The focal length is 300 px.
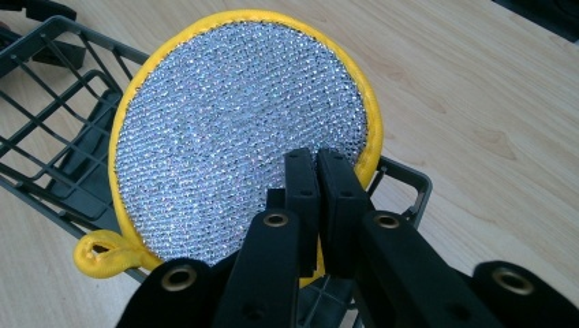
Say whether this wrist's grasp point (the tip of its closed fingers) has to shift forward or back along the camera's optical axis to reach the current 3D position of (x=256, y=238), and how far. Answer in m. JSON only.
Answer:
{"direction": "back", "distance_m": 0.046}

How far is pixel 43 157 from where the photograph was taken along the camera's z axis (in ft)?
0.811

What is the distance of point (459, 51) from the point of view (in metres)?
0.307

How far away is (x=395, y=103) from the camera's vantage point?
27.5cm

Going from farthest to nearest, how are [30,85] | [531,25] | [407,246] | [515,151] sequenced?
[531,25]
[30,85]
[515,151]
[407,246]

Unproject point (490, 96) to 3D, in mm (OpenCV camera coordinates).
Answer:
(190, -64, 278)

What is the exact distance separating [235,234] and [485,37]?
346mm

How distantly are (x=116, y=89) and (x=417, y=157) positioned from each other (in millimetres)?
250

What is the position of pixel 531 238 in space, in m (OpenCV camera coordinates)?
(0.176, 0.054, 0.214)

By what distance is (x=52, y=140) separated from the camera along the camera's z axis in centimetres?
25.6

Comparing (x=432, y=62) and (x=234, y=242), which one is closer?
(x=234, y=242)

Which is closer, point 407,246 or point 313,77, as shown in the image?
point 407,246

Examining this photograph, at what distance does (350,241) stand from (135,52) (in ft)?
0.550

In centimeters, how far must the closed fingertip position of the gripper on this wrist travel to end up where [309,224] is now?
3.4

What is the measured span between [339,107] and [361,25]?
247 mm

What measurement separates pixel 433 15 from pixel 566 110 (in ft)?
0.531

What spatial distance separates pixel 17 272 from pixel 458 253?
0.309 metres

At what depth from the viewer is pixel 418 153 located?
0.816 ft

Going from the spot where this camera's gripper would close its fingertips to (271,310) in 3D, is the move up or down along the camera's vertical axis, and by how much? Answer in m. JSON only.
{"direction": "down", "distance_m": 0.017}

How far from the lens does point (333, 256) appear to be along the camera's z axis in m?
0.080

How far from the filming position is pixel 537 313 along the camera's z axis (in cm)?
4.8

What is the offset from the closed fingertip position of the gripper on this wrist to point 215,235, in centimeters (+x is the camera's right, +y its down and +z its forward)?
(-3.9, 2.2, 0.7)

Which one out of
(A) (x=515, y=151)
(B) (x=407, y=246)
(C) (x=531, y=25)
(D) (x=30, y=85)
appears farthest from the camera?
(C) (x=531, y=25)

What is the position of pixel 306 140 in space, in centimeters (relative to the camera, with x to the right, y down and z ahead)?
(0.7, -1.0, 12.4)

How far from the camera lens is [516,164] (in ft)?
0.798

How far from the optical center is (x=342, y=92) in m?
0.126

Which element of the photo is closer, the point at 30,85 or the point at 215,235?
the point at 215,235
